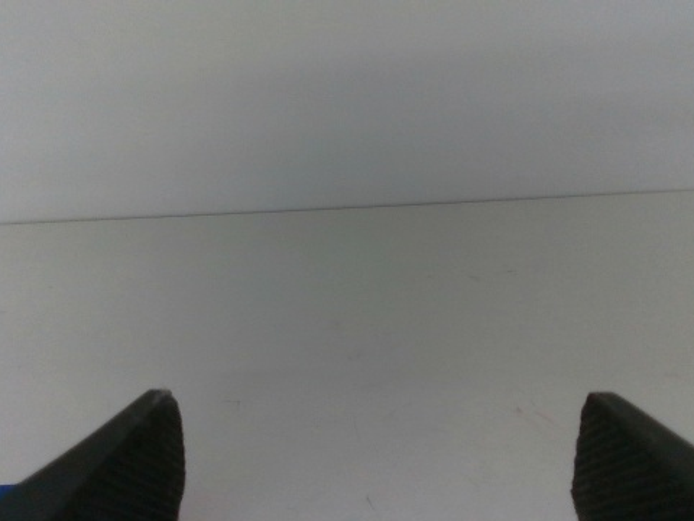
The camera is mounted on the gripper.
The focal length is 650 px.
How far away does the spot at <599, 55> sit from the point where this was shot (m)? ~0.529m
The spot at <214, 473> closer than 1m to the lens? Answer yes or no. yes
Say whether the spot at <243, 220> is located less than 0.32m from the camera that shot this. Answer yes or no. no
